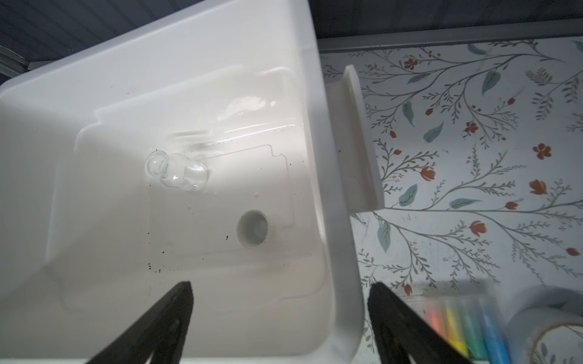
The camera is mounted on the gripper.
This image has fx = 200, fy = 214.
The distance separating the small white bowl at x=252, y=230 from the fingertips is twenty centimetres.
